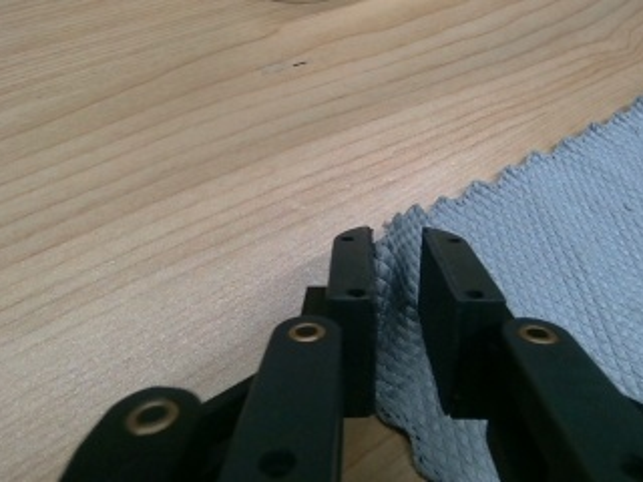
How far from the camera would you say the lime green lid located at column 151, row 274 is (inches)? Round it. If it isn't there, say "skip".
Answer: skip
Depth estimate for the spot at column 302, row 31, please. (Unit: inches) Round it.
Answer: 7
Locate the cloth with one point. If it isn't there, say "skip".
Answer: column 609, row 250
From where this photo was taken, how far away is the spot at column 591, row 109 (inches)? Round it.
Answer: 6
